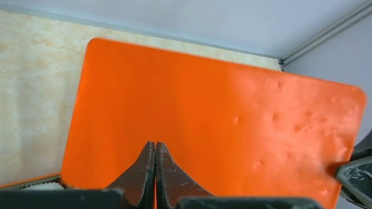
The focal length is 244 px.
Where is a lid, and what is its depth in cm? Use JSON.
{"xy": [217, 112], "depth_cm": 26.1}
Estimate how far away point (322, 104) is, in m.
0.244
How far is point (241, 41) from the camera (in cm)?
77.0
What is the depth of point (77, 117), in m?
0.295
